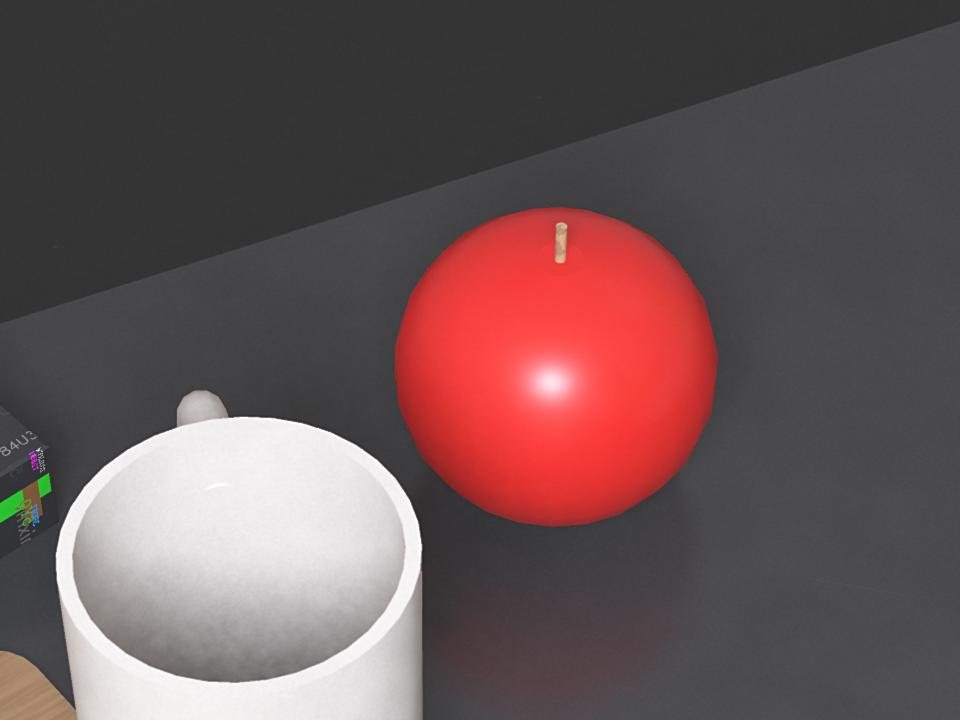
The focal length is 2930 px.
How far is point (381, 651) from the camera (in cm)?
54.5
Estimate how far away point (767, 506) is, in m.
0.703
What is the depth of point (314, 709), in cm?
54.2
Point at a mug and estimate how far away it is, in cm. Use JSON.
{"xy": [242, 578], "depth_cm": 61.2}
